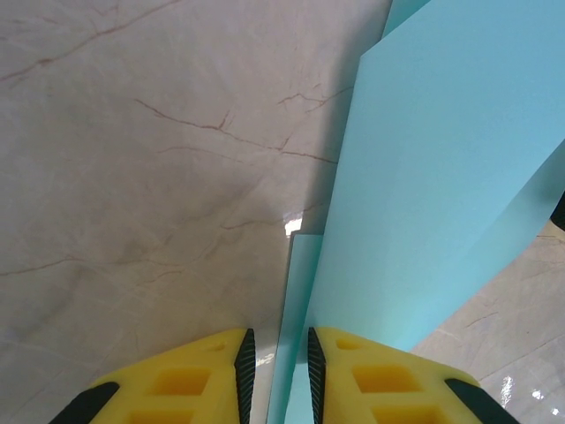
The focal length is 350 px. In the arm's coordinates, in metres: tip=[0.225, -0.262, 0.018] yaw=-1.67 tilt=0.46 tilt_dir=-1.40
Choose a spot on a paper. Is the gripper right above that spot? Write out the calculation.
Paper: pixel (424, 159)
Spot straight below the gripper: (274, 336)
Error right in the picture: about 0.040 m
Error up in the picture: about 0.047 m
Picture right, in the arm's axes = (cos(yaw), sin(yaw)) = (cos(-1.67), sin(-1.67)) = (-0.099, -0.995)
Picture up, in the arm's axes = (-sin(yaw), cos(yaw)) = (0.995, -0.099)
Move = error right * picture right + error up * picture up = 0.040 * (-0.099, -0.995) + 0.047 * (0.995, -0.099) = (0.043, -0.044) m
Target = tip + move = (0.225, -0.262) + (0.043, -0.044) = (0.268, -0.306) m
Length of the move = sqrt(0.043^2 + (-0.044)^2) = 0.062 m
Lined up (within 0.02 m)? 0.062 >= 0.02, so no
